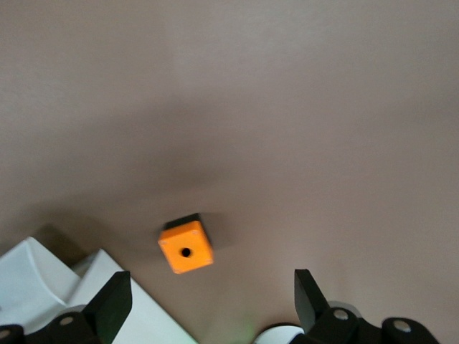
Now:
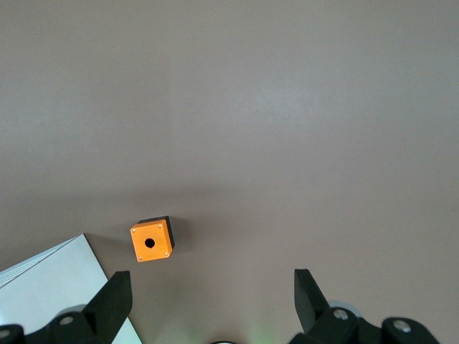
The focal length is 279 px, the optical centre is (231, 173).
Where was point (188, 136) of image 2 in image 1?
[207, 113]
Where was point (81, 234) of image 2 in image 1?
[100, 251]
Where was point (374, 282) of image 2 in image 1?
[440, 244]
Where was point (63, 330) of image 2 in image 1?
on the gripper
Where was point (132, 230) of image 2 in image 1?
[162, 241]
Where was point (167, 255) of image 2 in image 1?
[210, 261]
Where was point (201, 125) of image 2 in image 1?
[222, 95]
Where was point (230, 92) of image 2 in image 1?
[256, 41]
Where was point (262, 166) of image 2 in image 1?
[308, 136]
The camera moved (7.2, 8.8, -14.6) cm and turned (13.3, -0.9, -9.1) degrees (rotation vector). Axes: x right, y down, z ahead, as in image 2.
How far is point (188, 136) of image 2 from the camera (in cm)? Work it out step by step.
Match in image 1: (207, 113)
Lens distortion: small
With the camera's turn undone = (207, 113) rotated by (-13.3, 0.9, 9.1) degrees = (216, 176)
Disparity in y = 176 − 136 = 40 px
Pixels from centre = 176 − 173 = 3 px
Depth = (focal length × move down − pixels from centre × move ahead) ÷ disparity = (279 × 8.8 − 3 × (-14.6)) ÷ 40 = (2455.2 − (-43.8)) ÷ 40 = 2499 ÷ 40 = 62.5 cm
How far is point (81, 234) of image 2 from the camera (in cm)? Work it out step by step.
Match in image 1: (100, 251)
Lens distortion: small
With the camera's turn undone = (100, 251) rotated by (-13.3, 0.9, 9.1) degrees = (77, 301)
Disparity in y = 301 − 234 = 67 px
Pixels from centre = 301 − 173 = 128 px
Depth = (focal length × move down − pixels from centre × move ahead) ÷ disparity = (279 × 8.8 − 128 × (-14.6)) ÷ 67 = (2455.2 − (-1868.8)) ÷ 67 = 4324 ÷ 67 = 64.5 cm
